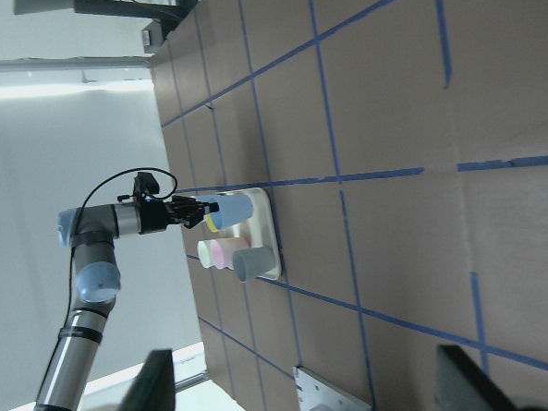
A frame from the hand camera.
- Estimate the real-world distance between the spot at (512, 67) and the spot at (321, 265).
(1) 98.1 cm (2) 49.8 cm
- (2) 49.8 cm
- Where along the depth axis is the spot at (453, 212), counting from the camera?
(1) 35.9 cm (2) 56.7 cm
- (2) 56.7 cm
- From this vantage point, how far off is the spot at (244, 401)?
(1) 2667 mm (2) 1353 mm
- (2) 1353 mm
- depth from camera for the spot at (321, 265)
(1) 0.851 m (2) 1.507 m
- (1) 0.851 m
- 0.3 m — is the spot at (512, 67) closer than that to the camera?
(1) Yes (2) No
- (2) No
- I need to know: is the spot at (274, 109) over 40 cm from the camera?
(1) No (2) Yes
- (2) Yes
